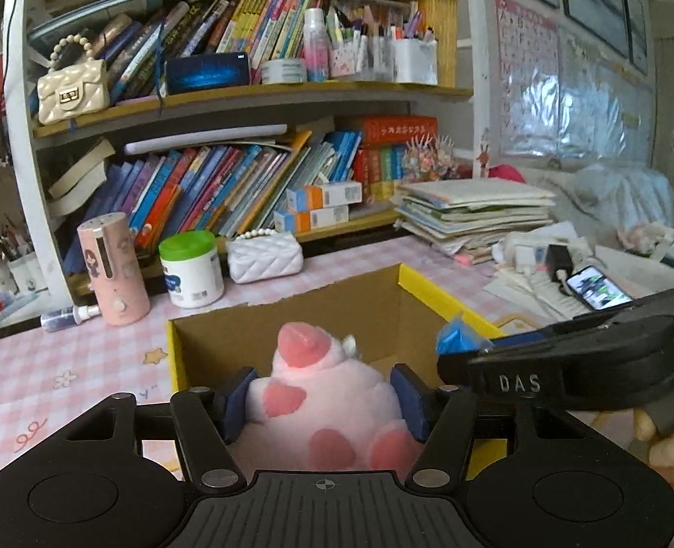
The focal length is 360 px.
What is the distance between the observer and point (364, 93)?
69.0cm

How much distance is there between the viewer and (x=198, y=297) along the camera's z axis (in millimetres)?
531

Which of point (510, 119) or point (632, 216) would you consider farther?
point (632, 216)

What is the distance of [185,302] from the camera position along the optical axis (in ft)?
1.741

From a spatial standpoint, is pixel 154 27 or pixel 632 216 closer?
pixel 154 27

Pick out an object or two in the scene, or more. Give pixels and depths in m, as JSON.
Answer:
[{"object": "green lid", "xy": [187, 246], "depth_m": 0.512}, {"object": "white quilted purse", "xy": [265, 257], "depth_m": 0.591}, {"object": "pink plush toy", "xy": [321, 406], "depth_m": 0.111}, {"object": "pink cylinder", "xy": [112, 271], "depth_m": 0.460}, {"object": "bookshelf", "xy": [248, 96], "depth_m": 0.587}, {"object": "open cardboard box", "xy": [210, 339], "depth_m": 0.311}]

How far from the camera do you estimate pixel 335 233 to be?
74.3cm

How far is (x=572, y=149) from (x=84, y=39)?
2.030 metres

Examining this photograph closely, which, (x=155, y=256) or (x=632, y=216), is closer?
(x=155, y=256)

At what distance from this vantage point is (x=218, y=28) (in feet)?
1.773

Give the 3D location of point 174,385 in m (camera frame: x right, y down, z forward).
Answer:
(-0.109, 0.074, 0.217)

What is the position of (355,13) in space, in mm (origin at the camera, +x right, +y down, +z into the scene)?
(40, -520, 586)

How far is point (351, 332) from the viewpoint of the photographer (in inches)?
14.95

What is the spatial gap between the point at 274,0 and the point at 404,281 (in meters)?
0.612

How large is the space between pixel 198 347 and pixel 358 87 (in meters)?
0.568

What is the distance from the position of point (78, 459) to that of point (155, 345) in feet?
1.476

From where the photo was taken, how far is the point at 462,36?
738 millimetres

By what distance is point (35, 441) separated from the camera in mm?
274
